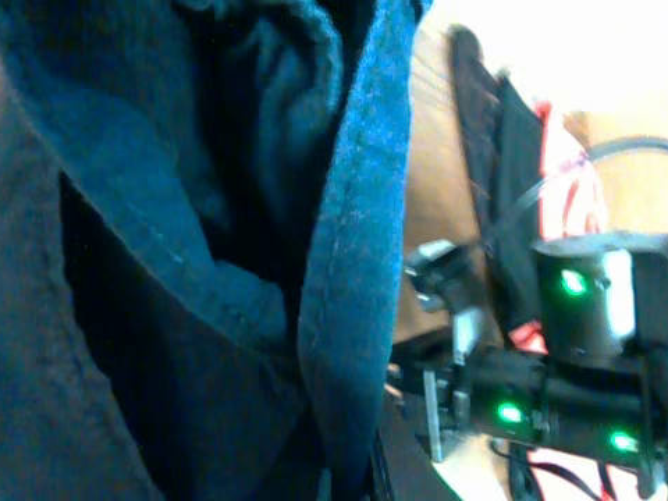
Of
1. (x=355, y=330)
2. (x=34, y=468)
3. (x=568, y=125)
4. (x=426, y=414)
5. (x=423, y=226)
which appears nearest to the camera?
(x=355, y=330)

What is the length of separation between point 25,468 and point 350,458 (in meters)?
0.18

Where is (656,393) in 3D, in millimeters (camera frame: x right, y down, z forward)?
(150, 66, 202)

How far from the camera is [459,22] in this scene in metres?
0.60

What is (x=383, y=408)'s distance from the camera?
0.259 feet

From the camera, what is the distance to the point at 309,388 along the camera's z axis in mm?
81

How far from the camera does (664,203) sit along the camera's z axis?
79.1 cm

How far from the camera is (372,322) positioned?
86mm

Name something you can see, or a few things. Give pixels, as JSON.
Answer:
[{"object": "navy shorts", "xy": [153, 348]}]

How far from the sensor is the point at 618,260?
202mm

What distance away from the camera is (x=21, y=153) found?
22.0 cm

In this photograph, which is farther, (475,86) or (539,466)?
(475,86)

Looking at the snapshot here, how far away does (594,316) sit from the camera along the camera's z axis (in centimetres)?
20.9

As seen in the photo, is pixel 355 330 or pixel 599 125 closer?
pixel 355 330

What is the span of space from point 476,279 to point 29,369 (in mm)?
263

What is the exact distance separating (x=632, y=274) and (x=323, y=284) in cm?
18.2

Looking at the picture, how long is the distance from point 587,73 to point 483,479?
730 mm

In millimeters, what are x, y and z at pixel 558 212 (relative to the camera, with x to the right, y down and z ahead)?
(329, -56, 648)
